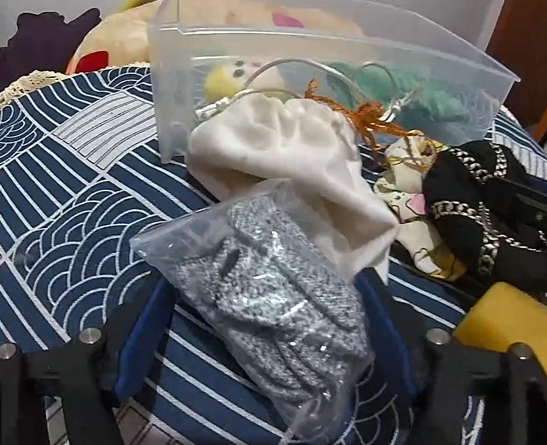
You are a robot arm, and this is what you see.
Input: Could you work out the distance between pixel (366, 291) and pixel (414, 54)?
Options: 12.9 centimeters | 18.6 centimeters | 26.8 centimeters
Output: 12.9 centimeters
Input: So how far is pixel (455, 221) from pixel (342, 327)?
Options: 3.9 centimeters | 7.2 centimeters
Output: 7.2 centimeters
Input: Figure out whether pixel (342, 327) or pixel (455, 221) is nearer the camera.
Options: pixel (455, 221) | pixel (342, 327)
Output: pixel (342, 327)
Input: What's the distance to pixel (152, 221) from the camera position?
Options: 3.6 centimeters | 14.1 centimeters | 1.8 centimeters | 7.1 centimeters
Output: 14.1 centimeters
